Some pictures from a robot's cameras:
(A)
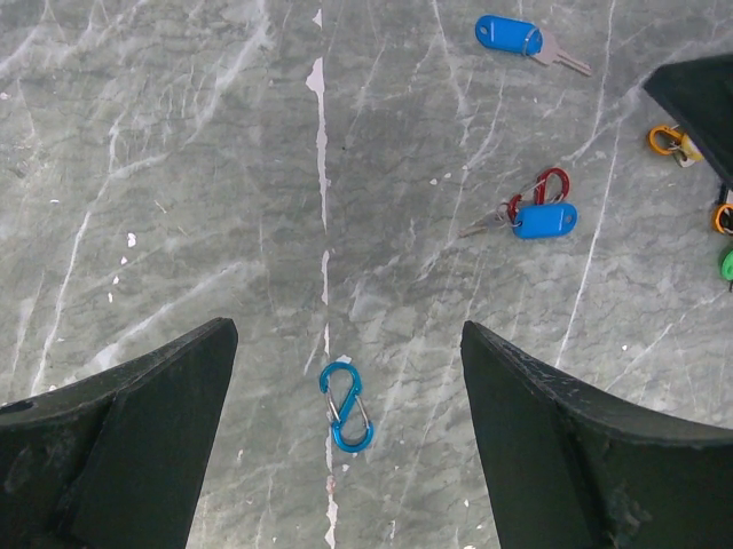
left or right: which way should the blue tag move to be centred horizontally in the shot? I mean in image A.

left

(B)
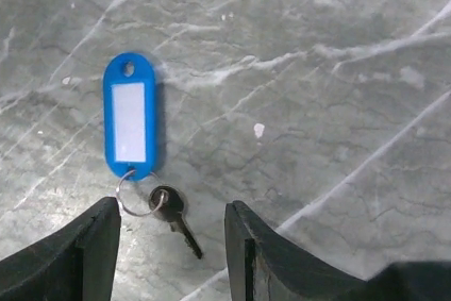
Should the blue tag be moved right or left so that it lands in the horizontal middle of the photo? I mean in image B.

right

